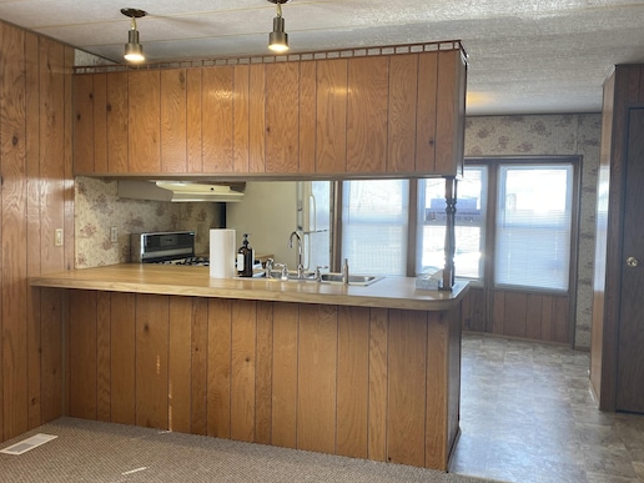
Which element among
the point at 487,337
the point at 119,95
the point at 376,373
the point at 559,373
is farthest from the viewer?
the point at 487,337

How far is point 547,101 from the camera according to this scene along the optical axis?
17.1ft

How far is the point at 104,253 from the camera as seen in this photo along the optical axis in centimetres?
400

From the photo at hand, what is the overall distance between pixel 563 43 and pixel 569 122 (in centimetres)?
258

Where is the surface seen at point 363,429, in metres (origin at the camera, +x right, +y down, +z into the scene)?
(0.22, 1.01, 3.12)

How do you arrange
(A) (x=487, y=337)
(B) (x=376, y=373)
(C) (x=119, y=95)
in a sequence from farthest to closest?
(A) (x=487, y=337) → (C) (x=119, y=95) → (B) (x=376, y=373)

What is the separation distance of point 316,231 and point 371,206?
1339 mm

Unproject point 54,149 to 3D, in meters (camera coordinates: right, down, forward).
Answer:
(-1.63, -0.56, 3.60)

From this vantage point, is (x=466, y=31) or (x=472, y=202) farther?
(x=472, y=202)

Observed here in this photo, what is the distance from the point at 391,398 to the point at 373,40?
6.80 ft

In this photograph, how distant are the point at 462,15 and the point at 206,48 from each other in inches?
63.8

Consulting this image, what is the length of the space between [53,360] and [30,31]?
1953 millimetres

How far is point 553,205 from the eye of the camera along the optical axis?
5.94m

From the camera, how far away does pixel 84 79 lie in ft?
12.2

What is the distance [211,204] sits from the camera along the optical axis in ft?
17.3

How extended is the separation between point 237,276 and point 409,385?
1256 millimetres

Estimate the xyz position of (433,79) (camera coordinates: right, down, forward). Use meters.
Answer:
(0.58, -0.84, 3.01)

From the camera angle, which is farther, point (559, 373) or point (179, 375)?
point (559, 373)

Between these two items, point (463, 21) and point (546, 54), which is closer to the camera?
point (463, 21)

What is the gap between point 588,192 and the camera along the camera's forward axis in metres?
5.73

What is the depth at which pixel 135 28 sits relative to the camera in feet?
9.89

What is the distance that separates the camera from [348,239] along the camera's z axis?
646 centimetres

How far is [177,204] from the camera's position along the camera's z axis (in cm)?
478
